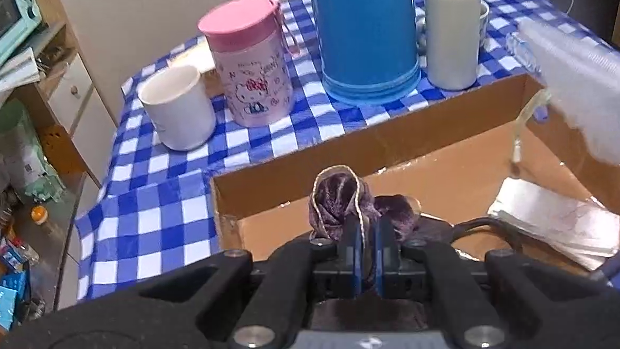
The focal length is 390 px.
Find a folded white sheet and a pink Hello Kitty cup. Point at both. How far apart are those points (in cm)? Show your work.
Folded white sheet: pixel (561, 221), depth ≈ 30.4 cm
Pink Hello Kitty cup: pixel (252, 57), depth ≈ 41.9 cm
Gap across the image ≈ 33.4 cm
Depth gap = 41.9 - 30.4 = 11.5 cm
Total distance = √(gap across the image² + depth gap²) = √(33.4² + 11.5²) = 35.3 cm
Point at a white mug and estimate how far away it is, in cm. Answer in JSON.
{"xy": [178, 110], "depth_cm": 41.2}
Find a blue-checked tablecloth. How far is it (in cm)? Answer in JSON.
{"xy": [160, 216], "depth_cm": 37.1}
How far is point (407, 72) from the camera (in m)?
0.486
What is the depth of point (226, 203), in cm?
34.0
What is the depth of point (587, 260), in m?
0.280
